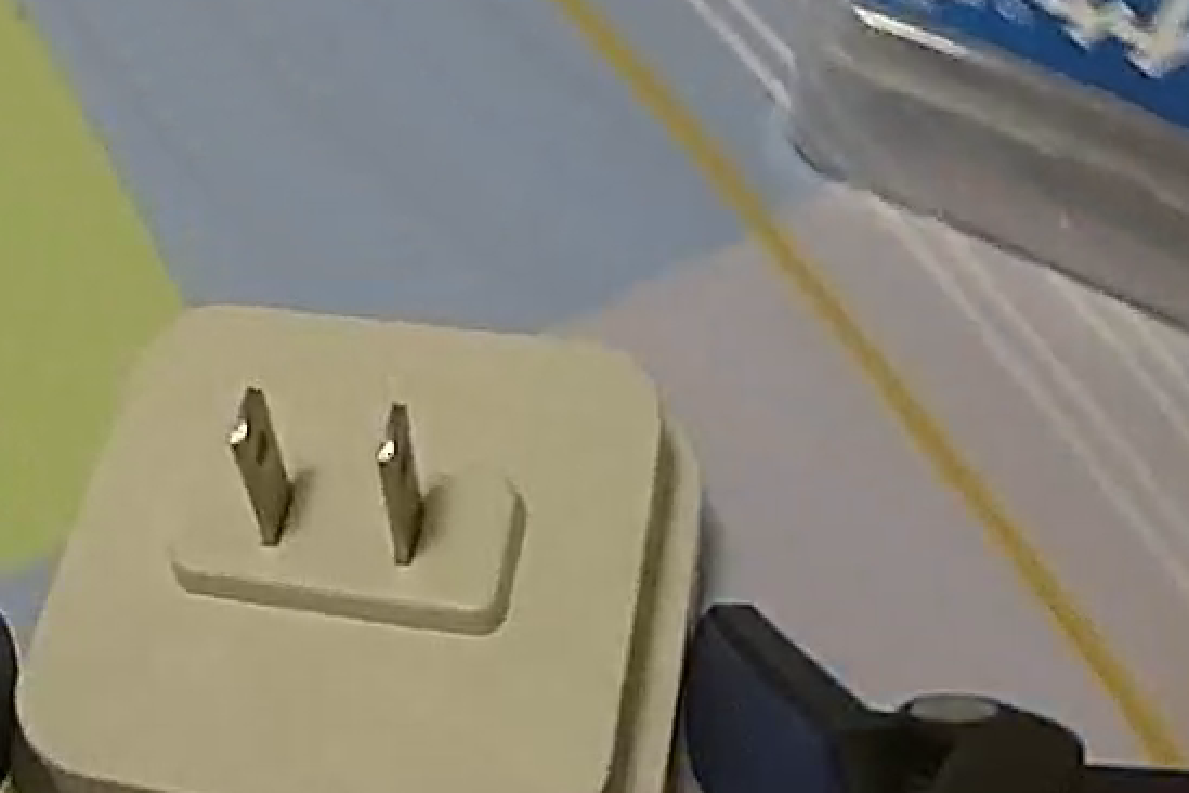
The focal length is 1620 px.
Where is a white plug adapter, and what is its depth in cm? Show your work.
Pixel: (351, 672)
Edges: (47, 595), (676, 679)
Span in pixels = √((676 - 47)² + (679 - 595)²) = 635 px
Real span ≈ 5.7 cm
Depth = focal length × real span / span in pixels = 1620 × 5.7 / 635 = 14.5 cm
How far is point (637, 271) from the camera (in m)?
0.20
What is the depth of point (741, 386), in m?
0.19
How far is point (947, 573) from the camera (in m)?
0.18
